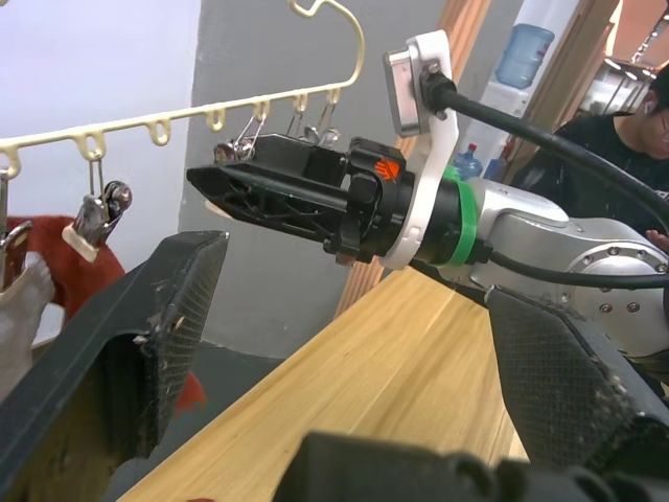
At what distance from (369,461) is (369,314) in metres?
0.48

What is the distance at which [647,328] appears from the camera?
0.20 meters

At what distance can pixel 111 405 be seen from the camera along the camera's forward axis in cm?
6.1

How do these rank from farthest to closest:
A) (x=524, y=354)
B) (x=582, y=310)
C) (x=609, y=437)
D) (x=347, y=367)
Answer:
(x=347, y=367), (x=582, y=310), (x=524, y=354), (x=609, y=437)

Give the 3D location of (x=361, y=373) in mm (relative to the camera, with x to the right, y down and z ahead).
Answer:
(26, 127, 433)

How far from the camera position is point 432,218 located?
0.20 meters

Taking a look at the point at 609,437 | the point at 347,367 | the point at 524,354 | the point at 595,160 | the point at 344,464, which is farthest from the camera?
the point at 347,367

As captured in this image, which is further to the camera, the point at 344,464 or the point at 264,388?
the point at 264,388

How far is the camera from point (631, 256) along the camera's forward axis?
19.5cm

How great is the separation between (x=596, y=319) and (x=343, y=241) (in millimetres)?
134

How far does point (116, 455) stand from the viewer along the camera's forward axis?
0.06m

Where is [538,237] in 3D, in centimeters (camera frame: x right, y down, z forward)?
(9.9, -0.7, 20.2)

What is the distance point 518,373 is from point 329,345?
1.283 feet

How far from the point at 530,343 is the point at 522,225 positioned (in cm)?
13.4

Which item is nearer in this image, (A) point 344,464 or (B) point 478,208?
(A) point 344,464

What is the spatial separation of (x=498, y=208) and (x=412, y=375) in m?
0.27

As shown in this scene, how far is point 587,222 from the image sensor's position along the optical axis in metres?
0.21

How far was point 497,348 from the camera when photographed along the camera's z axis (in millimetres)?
98

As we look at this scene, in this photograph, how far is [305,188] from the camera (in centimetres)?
18.1

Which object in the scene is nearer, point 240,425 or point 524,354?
point 524,354

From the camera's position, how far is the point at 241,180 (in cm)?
17.5

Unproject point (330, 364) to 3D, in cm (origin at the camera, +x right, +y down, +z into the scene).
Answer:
(-0.5, 12.0, 44.2)
